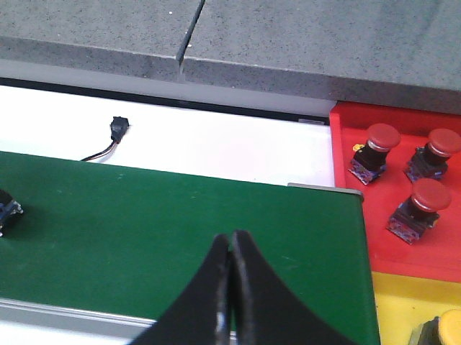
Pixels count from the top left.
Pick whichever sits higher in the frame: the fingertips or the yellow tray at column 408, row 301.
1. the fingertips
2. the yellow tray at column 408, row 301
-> 1
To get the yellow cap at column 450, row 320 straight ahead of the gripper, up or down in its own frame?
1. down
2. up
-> 1
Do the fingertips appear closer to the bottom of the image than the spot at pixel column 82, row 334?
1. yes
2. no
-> 2
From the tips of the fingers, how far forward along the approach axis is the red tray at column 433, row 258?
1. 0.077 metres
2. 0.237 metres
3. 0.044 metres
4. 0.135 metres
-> 2
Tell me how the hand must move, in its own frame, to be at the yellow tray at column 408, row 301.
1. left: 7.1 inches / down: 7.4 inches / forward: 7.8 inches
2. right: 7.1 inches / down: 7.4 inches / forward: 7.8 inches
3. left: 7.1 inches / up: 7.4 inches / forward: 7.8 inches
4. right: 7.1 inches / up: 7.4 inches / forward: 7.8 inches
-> 2
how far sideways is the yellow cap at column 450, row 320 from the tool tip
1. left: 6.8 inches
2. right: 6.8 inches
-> 2
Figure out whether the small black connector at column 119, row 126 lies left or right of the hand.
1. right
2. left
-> 2
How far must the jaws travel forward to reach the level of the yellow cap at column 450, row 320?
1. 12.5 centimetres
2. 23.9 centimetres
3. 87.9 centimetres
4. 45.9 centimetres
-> 1
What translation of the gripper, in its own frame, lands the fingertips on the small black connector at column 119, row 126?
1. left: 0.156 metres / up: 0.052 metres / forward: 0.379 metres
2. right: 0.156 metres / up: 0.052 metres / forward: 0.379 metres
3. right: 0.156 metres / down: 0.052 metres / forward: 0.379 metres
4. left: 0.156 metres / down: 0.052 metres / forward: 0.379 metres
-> 4
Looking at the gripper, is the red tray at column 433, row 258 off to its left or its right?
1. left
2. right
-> 2
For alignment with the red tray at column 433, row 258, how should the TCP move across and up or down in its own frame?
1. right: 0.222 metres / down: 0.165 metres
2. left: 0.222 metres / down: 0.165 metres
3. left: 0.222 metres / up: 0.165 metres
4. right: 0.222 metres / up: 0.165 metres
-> 1
